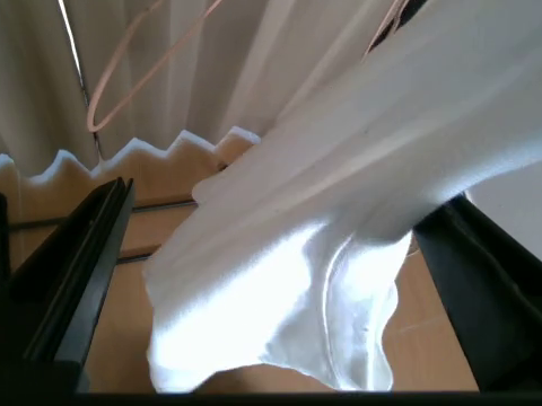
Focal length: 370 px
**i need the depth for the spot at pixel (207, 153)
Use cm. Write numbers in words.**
One hundred thirty-nine centimetres.

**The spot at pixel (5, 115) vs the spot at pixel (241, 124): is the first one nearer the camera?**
Yes.

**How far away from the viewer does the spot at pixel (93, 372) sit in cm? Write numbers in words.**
One hundred three centimetres.

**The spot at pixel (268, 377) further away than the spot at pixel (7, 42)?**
Yes.

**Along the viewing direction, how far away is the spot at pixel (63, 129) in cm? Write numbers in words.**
Ninety-six centimetres.

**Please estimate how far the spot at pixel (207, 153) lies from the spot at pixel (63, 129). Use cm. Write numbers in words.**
Fifty-three centimetres.

